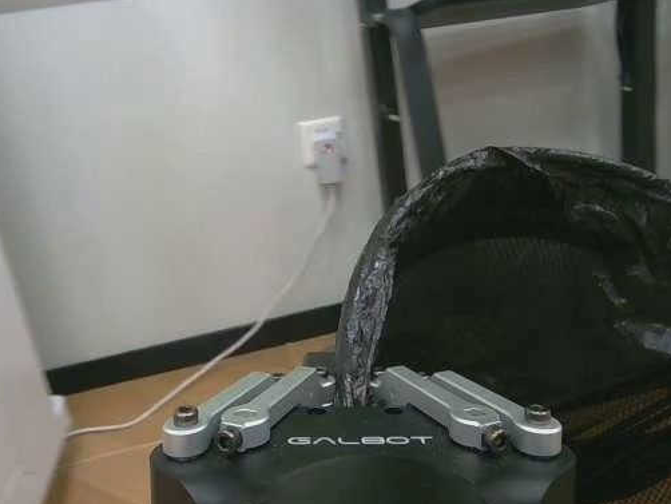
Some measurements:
Which of pixel (115,243) or pixel (504,348) is the shorter distance from the camera?
[A] pixel (504,348) [B] pixel (115,243)
Answer:
A
Checking: how far is pixel (269,286) from my camera right now?
[A] 1055 mm [B] 485 mm
Answer:
A
what's the real distance pixel (504,348) to the bin at (555,313)
[A] 17 mm [B] 32 mm
Answer:
B
What's the range from the camera to pixel (497,229)?
[A] 140 mm [B] 266 mm
Answer:
B
Can you tell me whether pixel (384,68) or the bin at (555,313) is closer to the camera?
[A] pixel (384,68) [B] the bin at (555,313)
Answer:
B
Can you tell how far pixel (126,383) is from the camera?
[A] 1495 mm [B] 682 mm [C] 1010 mm [D] 2214 mm
Answer:
C
